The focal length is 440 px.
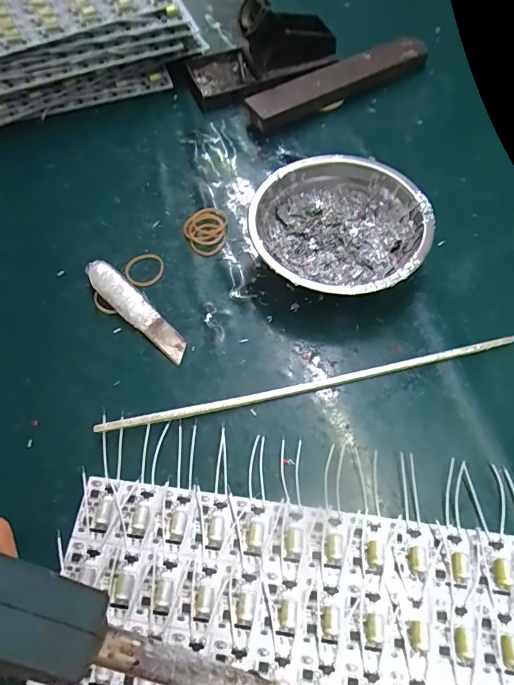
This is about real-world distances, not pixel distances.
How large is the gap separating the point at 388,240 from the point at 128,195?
22.2 cm

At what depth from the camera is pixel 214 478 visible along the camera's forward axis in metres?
0.27

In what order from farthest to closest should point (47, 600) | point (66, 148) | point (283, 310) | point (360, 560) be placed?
point (66, 148)
point (283, 310)
point (360, 560)
point (47, 600)

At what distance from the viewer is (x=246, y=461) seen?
27.1cm

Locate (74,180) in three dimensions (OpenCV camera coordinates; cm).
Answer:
(-17.0, -15.1, 40.6)

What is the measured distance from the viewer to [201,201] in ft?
1.21

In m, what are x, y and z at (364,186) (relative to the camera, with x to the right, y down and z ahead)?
(0.084, -0.122, 0.341)

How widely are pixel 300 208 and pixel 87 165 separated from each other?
21.3 cm

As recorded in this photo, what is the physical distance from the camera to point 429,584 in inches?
9.30

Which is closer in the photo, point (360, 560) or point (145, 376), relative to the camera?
point (360, 560)

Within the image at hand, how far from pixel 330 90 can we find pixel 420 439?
0.32 meters

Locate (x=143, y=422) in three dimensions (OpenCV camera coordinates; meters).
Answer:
(-0.073, 0.051, 0.278)

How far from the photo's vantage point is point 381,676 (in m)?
0.22

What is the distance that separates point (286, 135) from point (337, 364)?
0.765 ft

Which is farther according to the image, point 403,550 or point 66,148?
point 66,148

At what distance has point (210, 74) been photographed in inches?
17.02

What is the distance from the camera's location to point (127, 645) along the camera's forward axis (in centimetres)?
15.8

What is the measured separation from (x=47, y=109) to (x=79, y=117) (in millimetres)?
33

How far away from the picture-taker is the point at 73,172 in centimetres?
41.1

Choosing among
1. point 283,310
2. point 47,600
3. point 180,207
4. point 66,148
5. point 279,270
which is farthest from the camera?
point 66,148

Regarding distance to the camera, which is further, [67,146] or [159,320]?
[67,146]

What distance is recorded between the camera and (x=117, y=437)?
278 mm

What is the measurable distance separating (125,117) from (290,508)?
37.5cm
